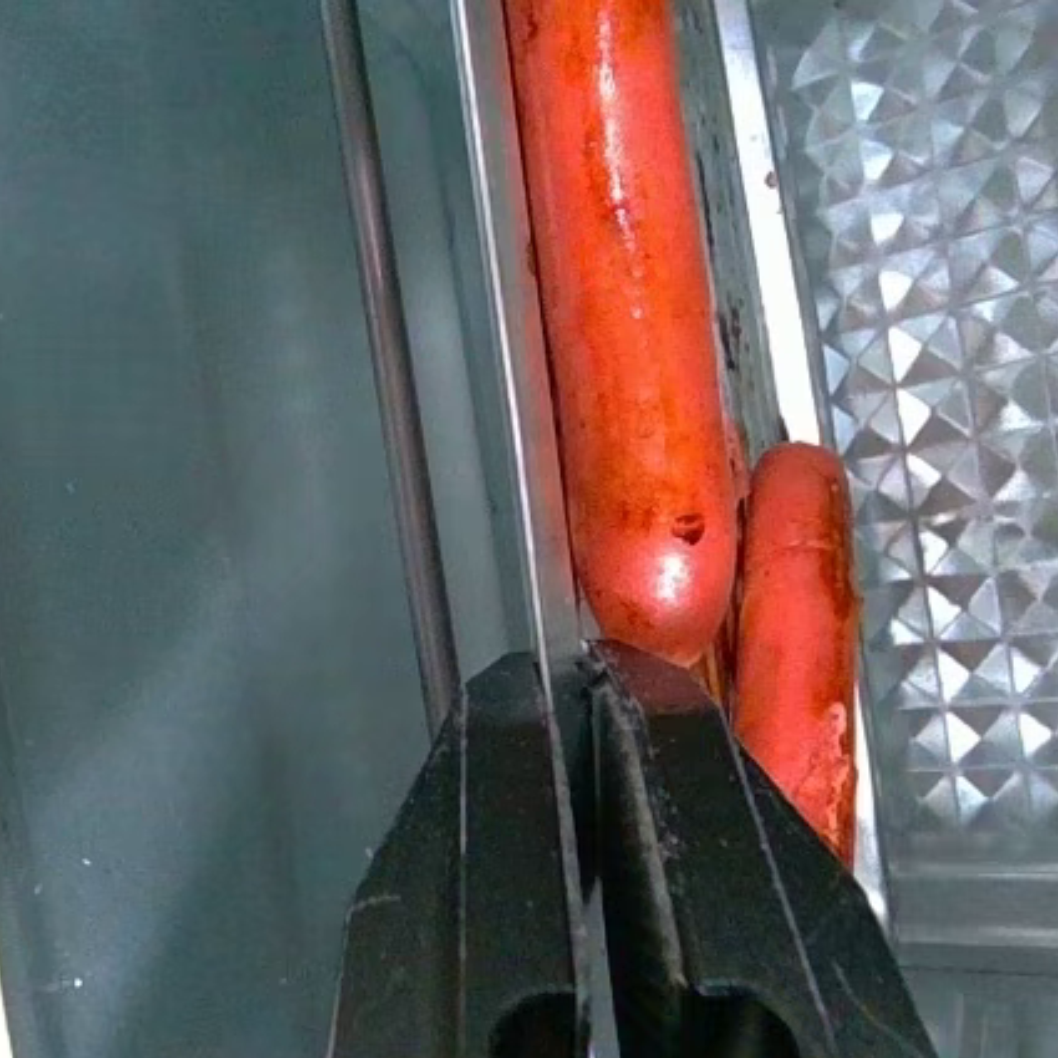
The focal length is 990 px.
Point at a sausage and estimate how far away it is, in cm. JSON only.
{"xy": [618, 242], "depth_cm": 9.9}
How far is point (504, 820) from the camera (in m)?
0.068
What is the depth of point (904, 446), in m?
0.237
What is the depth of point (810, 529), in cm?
12.7
